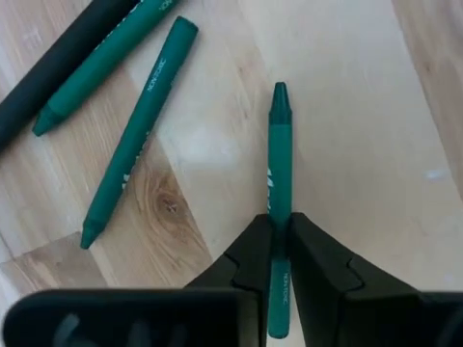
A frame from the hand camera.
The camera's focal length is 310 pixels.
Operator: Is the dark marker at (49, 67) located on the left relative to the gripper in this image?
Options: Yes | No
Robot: Yes
